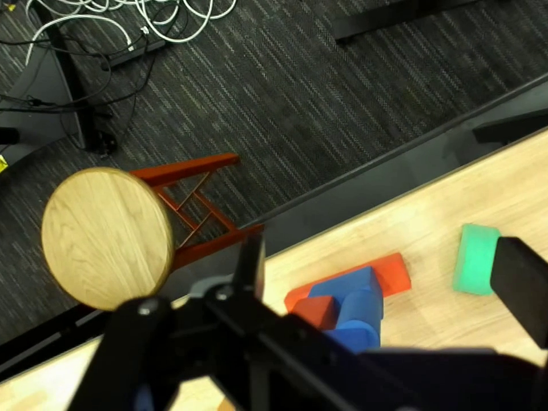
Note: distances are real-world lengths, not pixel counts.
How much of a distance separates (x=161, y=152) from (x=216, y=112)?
27.7cm

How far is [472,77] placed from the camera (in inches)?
51.87

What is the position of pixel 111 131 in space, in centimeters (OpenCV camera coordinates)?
(-63.6, -29.1, 169.6)

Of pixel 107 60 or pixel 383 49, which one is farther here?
pixel 107 60

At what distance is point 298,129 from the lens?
1.499m

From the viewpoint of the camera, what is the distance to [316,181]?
151.4 cm

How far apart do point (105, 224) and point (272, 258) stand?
1.867 ft

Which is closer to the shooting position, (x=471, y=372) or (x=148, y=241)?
(x=471, y=372)

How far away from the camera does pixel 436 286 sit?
500mm

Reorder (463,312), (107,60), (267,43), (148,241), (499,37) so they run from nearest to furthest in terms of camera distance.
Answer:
1. (463,312)
2. (148,241)
3. (499,37)
4. (267,43)
5. (107,60)

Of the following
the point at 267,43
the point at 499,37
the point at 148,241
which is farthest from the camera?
the point at 267,43

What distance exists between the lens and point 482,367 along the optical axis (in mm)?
87

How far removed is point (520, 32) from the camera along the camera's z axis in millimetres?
1261

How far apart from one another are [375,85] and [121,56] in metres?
0.947

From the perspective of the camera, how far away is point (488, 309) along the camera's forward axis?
1.595 ft

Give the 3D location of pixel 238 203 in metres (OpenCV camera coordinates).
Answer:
(-0.134, -0.008, 1.611)

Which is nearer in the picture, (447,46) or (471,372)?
(471,372)

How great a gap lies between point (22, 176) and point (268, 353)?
81.33 inches

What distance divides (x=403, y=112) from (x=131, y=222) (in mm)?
939

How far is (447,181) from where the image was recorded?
480mm

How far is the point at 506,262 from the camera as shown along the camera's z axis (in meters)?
0.145

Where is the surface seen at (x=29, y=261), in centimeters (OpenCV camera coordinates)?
(-106.7, 24.4, 191.5)

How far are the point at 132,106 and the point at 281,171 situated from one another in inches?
25.13
